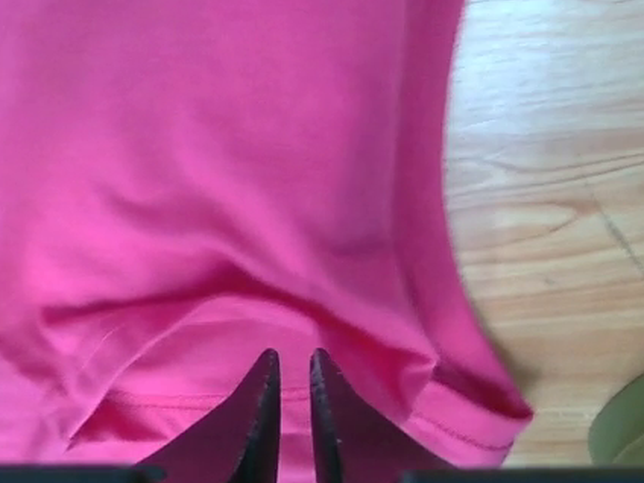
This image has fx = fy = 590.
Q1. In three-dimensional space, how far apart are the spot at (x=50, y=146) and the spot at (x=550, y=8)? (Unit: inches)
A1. Around 5.5 in.

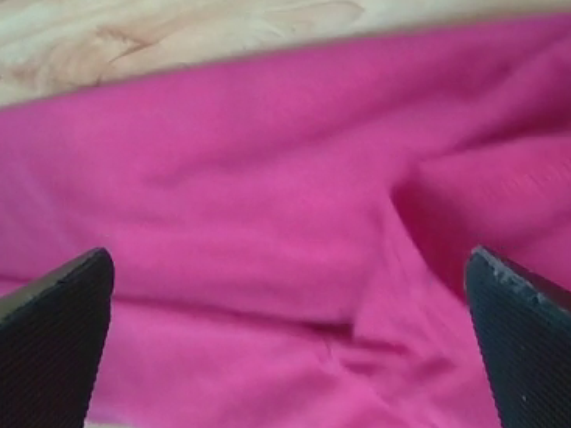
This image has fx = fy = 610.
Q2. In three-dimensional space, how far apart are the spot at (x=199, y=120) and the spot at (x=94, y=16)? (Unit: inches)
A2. Around 3.1 in.

